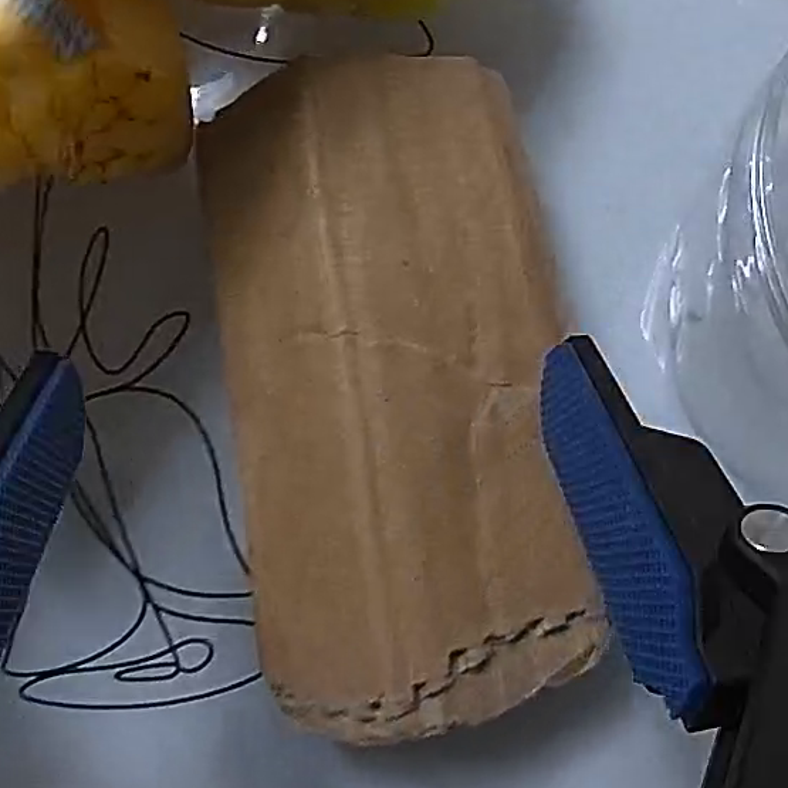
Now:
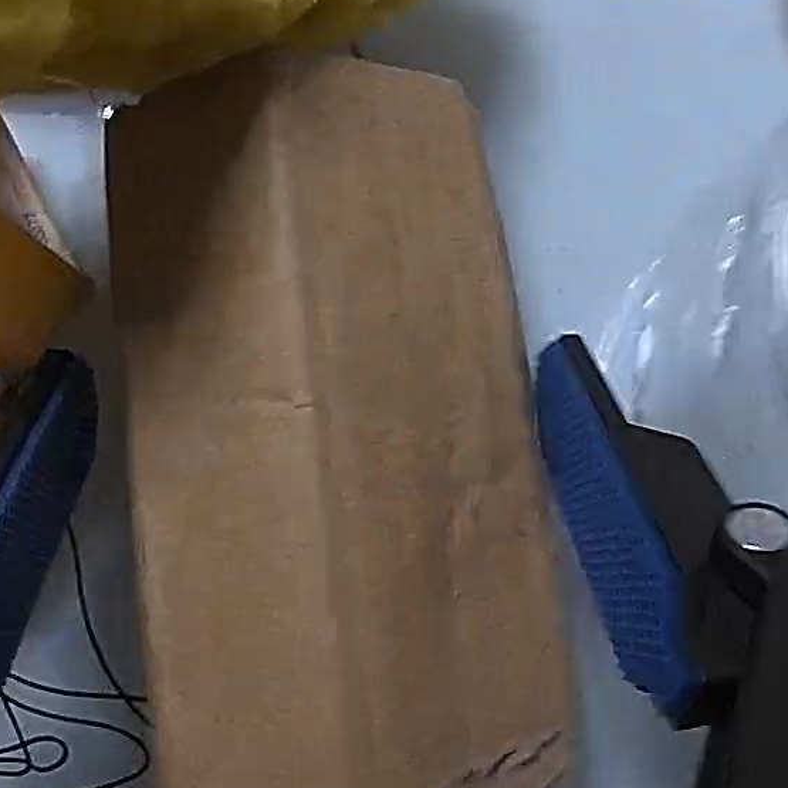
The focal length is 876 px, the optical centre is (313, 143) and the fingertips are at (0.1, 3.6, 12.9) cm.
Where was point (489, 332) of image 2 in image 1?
[504, 266]
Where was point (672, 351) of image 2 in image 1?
[698, 302]
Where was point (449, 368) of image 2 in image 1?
[466, 297]
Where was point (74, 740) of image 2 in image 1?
[218, 639]
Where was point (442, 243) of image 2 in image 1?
[456, 196]
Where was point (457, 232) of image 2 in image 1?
[472, 185]
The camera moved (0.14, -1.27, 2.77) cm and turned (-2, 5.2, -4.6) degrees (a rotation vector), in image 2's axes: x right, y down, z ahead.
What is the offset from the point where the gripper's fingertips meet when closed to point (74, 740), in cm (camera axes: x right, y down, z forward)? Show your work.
Match in image 1: (218, 639)
Lens distortion: too large to triangulate
Depth: about 11.3 cm
Right of the camera: about -3.8 cm
Down from the camera: about 9.6 cm
From the fingertips = (right, down, depth) - fingertips = (-3.8, 9.6, 11.3) - (0.1, 3.6, 12.9) = (-3.9, 6.0, -1.6) cm
Between the fingers? no
